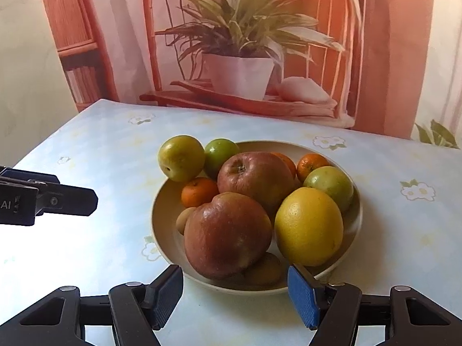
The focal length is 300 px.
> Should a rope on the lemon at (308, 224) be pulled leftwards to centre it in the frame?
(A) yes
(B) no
(A) yes
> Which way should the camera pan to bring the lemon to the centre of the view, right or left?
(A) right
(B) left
(A) right
